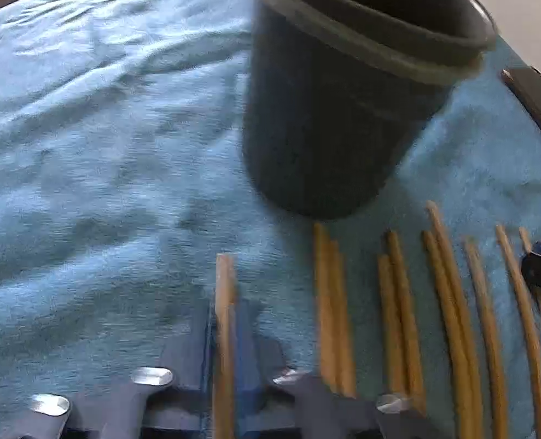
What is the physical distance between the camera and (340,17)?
6.6 cm

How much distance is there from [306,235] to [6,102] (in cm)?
20.7

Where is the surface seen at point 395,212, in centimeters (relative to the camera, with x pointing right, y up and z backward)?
(6.3, 0.3, -15.9)

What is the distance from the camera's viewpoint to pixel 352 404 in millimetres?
68

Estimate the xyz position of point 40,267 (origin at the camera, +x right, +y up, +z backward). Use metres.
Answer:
(-0.102, -0.022, -0.124)

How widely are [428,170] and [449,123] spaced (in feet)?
0.171

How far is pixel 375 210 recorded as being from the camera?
0.158 m

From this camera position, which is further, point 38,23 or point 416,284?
point 38,23

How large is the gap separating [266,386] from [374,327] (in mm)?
77

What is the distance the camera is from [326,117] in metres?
0.097

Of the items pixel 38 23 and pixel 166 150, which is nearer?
pixel 166 150

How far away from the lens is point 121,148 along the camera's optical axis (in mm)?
155

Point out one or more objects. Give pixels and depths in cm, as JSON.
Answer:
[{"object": "dark cup", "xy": [340, 121], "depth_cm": 9.7}]

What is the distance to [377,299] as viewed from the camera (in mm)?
139

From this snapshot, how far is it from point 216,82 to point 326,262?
11.9cm

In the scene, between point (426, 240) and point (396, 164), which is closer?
point (396, 164)

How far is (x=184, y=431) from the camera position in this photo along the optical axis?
2.33 inches

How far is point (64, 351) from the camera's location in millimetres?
110
